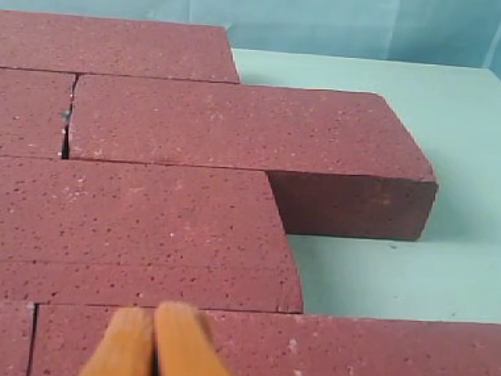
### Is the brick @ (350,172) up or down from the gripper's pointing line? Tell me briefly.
Move the gripper down.

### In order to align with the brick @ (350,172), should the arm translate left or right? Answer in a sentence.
Aligning the TCP with the brick @ (350,172) requires a shift to the right.

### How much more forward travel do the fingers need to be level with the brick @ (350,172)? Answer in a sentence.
The approach-axis offset between the TCP and the brick @ (350,172) is 27.9 centimetres.

